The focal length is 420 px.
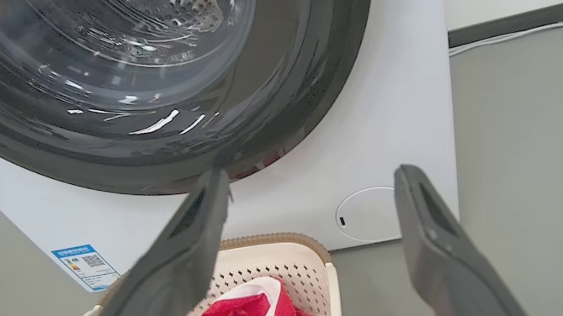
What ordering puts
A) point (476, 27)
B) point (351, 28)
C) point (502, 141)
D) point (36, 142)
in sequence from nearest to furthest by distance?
point (351, 28)
point (36, 142)
point (502, 141)
point (476, 27)

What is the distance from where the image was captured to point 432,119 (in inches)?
18.15

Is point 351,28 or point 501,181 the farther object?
point 501,181

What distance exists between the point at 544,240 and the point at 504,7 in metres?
0.594

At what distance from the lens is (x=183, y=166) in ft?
1.579

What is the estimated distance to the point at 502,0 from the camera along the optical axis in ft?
2.872

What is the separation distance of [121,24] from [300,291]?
1.252 ft

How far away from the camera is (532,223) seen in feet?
1.793

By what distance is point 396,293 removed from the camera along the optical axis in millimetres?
564

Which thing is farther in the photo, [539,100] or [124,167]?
[539,100]

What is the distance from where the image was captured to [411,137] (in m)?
0.480

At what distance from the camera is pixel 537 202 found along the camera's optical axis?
0.566 m

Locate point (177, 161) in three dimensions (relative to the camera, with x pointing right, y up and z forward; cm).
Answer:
(-11.7, -0.4, 48.0)

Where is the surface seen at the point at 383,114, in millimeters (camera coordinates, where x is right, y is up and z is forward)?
(115, 49, 462)

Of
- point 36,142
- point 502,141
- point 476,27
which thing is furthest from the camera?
point 476,27

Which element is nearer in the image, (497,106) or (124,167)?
(124,167)

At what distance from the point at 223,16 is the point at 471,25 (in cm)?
72.6

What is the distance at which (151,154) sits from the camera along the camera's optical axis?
1.575 ft

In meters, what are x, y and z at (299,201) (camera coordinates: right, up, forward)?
(0.024, -0.058, 0.562)

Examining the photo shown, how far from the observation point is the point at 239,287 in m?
0.551

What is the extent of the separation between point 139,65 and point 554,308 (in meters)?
0.538

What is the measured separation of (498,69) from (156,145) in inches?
27.71

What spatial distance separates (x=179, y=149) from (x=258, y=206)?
0.149m
